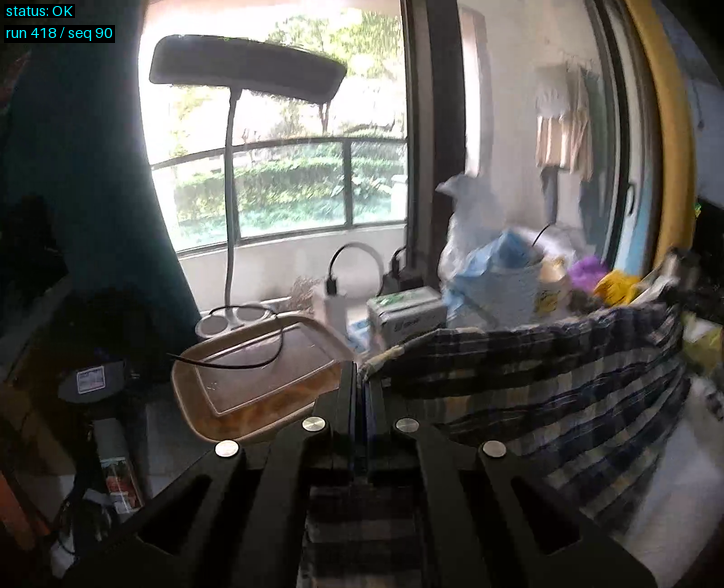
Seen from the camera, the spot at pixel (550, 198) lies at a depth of 1525 millimeters.
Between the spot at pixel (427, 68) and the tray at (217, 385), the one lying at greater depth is the spot at pixel (427, 68).
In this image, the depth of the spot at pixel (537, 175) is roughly 1548 millimeters.
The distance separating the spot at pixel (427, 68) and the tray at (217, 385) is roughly 461 millimeters.
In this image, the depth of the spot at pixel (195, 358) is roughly 219 millimeters.
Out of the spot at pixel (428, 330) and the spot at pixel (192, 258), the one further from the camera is the spot at pixel (192, 258).
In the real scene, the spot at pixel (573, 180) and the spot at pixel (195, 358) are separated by 1955 millimeters, point to point.
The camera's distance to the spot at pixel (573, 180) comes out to 1227 millimeters.
